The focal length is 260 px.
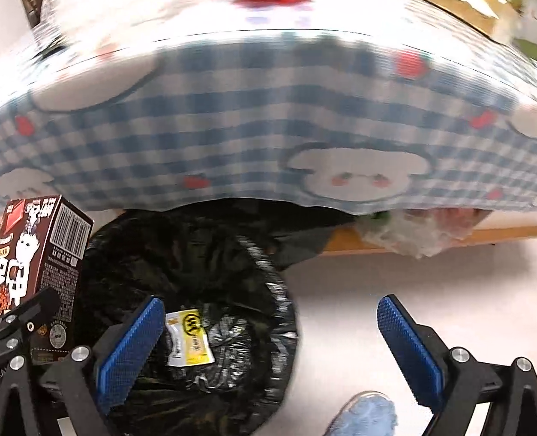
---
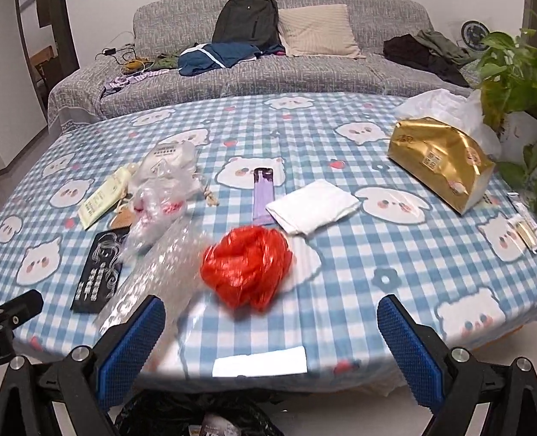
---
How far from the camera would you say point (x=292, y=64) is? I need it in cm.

Point (x=292, y=64) appears at a camera distance of 101.4cm.

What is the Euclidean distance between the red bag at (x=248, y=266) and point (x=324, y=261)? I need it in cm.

The vector from the red bag at (x=248, y=266) to point (x=324, y=261) has a length of 9.0cm.

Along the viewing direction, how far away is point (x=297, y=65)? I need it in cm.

Point (x=297, y=65) lies at roughly 100.3cm from the camera.

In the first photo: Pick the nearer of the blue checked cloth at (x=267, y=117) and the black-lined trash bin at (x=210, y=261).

Comparing the blue checked cloth at (x=267, y=117) with the black-lined trash bin at (x=210, y=261), the nearer to the camera is the blue checked cloth.

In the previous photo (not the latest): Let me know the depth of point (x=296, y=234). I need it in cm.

The scene depth at point (x=296, y=234) is 33.6cm.

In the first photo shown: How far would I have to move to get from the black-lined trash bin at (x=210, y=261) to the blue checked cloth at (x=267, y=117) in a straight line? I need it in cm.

The black-lined trash bin at (x=210, y=261) and the blue checked cloth at (x=267, y=117) sit about 23.1cm from each other.

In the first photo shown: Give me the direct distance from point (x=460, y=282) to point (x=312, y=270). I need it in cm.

Going straight from point (x=460, y=282) to point (x=312, y=270) covers 38.0cm.

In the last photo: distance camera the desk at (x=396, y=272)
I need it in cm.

Looking through the camera, the desk at (x=396, y=272) is about 24.8cm away.

